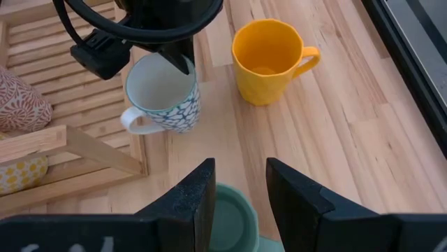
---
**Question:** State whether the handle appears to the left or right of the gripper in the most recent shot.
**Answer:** left

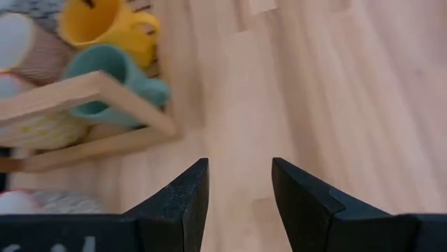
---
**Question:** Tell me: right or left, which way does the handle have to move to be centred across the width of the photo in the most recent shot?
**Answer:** right

